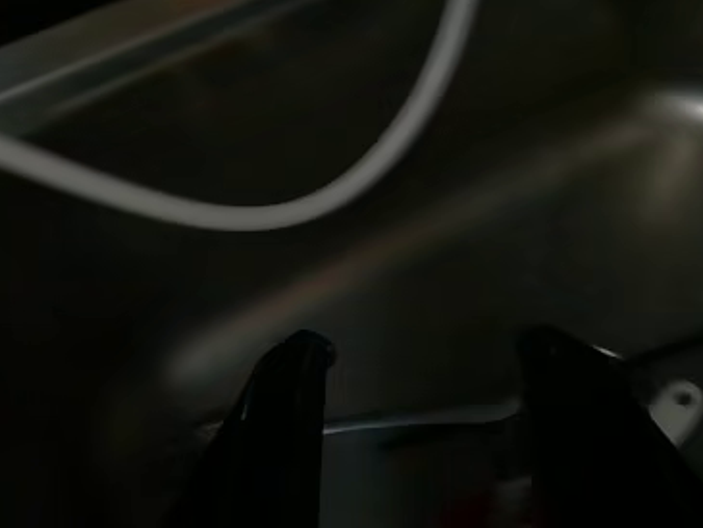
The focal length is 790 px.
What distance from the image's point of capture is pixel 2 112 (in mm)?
291

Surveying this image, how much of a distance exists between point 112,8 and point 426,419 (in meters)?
0.26

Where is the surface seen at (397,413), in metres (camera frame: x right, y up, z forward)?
(0.025, -0.081, 0.424)

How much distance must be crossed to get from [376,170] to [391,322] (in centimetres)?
11.6

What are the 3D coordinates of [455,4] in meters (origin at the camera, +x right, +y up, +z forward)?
(0.048, 0.119, 0.353)

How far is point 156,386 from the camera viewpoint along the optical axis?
0.41 m

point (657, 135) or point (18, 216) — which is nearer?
point (18, 216)

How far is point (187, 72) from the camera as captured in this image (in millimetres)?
320

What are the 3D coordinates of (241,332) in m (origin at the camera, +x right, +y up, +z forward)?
(-0.060, -0.037, 0.427)

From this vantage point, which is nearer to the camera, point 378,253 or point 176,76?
point 176,76

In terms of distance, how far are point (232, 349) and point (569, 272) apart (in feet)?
0.67

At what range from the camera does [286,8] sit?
0.33 meters

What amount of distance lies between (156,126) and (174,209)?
39mm

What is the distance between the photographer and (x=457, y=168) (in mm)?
451

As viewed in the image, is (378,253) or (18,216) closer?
(18,216)

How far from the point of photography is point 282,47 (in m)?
0.34

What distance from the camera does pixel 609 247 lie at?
471mm

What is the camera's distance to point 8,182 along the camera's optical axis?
288mm

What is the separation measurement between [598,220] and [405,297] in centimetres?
13.1

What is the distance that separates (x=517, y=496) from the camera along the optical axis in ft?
1.14

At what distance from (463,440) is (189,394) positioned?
0.15m

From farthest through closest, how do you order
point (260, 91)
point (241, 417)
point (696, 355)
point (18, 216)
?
point (696, 355), point (260, 91), point (18, 216), point (241, 417)

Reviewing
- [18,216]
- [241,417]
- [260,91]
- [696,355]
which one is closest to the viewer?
[241,417]
